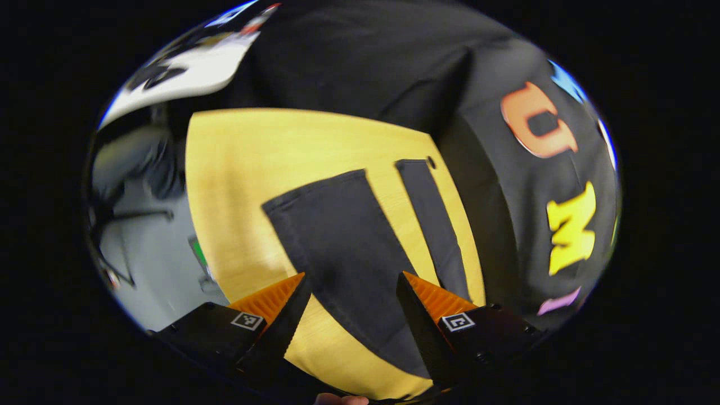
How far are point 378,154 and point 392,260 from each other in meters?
0.210

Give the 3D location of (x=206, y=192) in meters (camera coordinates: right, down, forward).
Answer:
(-0.152, -0.017, 0.131)

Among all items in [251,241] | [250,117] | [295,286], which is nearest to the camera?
[295,286]

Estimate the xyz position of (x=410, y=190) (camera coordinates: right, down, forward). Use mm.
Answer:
(101, -37, 340)

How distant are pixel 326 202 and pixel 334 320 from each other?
16.9 cm

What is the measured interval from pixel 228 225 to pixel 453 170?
681 millimetres

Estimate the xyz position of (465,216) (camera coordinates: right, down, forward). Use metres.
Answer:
(0.390, 0.039, 0.579)

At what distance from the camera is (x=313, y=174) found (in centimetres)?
21.7

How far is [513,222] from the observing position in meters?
0.458

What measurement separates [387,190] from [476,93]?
0.550m

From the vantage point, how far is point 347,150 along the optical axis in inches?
10.49

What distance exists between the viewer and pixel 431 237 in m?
0.345

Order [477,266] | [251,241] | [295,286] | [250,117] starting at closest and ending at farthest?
[295,286] → [251,241] → [250,117] → [477,266]

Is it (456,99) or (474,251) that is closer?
(456,99)

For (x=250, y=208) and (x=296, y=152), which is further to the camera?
(x=296, y=152)

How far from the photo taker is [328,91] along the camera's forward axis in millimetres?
540

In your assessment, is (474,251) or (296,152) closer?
(296,152)

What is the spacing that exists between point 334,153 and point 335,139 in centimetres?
3.0

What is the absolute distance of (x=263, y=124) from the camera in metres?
0.189

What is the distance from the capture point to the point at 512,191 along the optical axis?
17.27 inches

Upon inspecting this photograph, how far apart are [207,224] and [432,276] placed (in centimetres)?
38.5

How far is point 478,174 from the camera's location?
519 mm

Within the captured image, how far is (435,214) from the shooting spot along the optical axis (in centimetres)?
37.7
